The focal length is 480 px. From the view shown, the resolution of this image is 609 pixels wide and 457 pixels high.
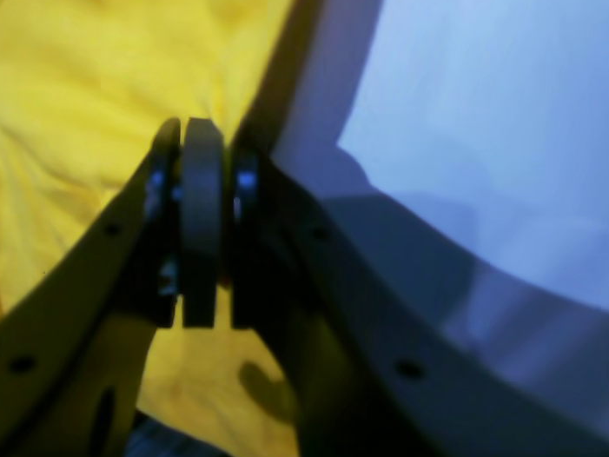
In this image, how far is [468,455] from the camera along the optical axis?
52 millimetres

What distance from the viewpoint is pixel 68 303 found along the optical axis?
6.4 cm

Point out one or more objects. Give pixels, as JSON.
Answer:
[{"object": "T-shirt", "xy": [91, 41]}]

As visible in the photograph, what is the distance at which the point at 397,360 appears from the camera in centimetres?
6.2

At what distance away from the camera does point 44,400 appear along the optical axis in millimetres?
50
